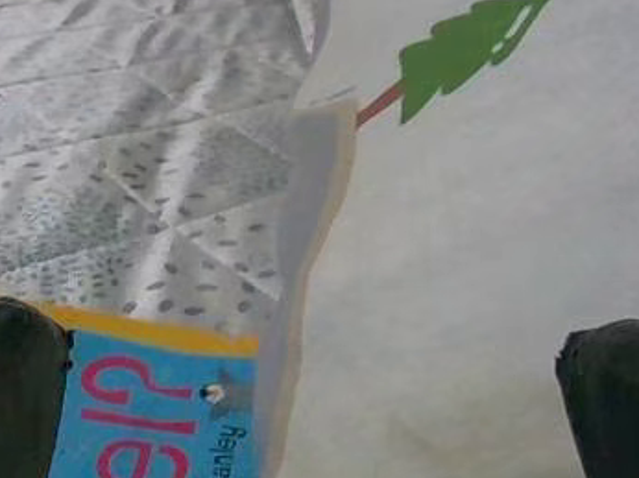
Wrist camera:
the spot at (84, 244) distance from lens - 33.5 cm.
the spot at (250, 32) distance from lens - 63.7 cm.
the spot at (615, 32) distance from lens - 17.6 cm.
the spot at (132, 340) distance from lens - 27.9 cm.
the spot at (540, 229) distance from lens - 15.3 cm.
the spot at (482, 98) distance from lens - 18.7 cm.
the spot at (183, 279) depth estimate - 32.4 cm.
